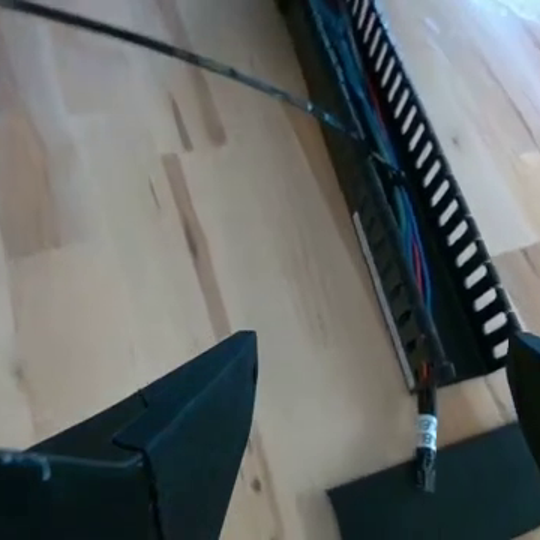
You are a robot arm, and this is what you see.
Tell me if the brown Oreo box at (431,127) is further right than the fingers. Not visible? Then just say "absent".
absent

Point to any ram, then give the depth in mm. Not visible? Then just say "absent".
absent

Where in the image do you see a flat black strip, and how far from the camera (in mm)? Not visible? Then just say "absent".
(444,503), 227 mm

